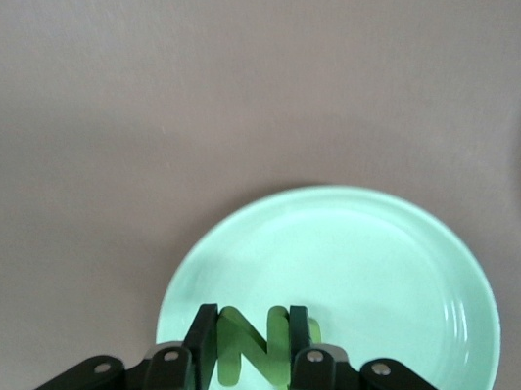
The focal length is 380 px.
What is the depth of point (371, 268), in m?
0.231
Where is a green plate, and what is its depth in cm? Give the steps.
Position in the image: (389, 281)
Endpoints: (192, 250), (499, 320)
Size in pixels = √((499 - 192)² + (320 - 250)²) = 315 px
Real size ≈ 17.7 cm
Depth = focal length · real size / size in pixels = 380 · 17.7 / 315 = 21.4 cm
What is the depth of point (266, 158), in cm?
22.6
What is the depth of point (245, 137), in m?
0.224
